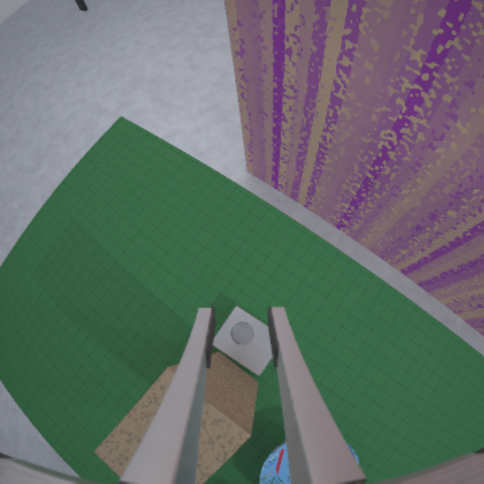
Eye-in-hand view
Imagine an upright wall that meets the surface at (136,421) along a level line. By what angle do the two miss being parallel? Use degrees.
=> 90
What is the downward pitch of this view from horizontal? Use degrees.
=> 72
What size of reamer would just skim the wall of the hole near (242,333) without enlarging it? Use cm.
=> 3
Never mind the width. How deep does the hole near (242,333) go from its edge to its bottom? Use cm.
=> 2
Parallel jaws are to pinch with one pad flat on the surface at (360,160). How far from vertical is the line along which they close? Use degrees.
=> 90
